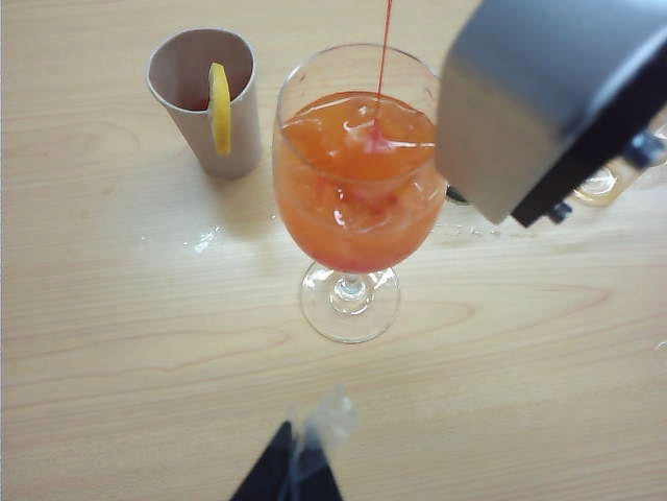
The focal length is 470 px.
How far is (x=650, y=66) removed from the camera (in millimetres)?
70

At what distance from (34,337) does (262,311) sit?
159 mm

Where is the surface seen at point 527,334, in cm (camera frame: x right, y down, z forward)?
(13.2, 5.9, 33.9)

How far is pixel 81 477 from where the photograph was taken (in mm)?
298

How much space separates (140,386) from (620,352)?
0.333 meters

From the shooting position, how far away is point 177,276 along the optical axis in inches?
13.94

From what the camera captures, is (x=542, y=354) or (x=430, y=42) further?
(x=430, y=42)

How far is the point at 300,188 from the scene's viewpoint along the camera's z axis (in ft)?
0.595

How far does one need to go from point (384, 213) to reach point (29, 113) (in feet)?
1.267

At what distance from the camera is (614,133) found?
0.248ft

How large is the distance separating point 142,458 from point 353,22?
415mm

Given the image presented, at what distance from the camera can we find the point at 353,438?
309mm

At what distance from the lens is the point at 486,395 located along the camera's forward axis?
322 mm

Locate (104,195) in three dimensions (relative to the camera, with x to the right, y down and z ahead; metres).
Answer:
(-0.190, -0.045, 0.381)

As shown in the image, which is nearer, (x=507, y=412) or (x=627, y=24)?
(x=627, y=24)

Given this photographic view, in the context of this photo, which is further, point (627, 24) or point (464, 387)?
point (464, 387)

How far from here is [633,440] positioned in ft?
1.020

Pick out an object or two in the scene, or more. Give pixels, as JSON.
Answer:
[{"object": "beige cylindrical cup", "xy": [203, 99]}]
